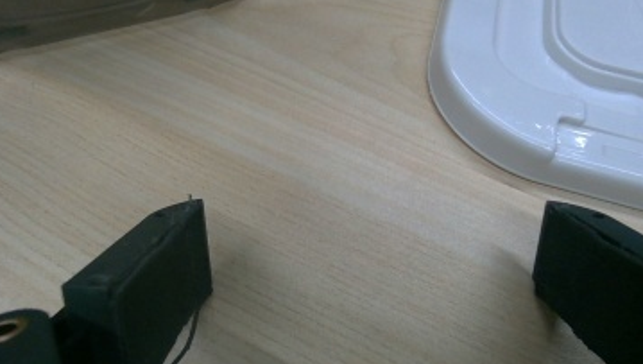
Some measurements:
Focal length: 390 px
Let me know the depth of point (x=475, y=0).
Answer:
roughly 134 mm
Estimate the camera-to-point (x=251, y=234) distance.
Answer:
roughly 107 mm
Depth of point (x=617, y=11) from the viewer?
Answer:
roughly 130 mm
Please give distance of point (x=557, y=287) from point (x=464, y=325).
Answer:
roughly 24 mm
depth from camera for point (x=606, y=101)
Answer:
roughly 117 mm
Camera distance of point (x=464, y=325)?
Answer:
roughly 93 mm
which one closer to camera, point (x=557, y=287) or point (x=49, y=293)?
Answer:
point (x=557, y=287)
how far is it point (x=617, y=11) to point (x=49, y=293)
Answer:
roughly 194 mm
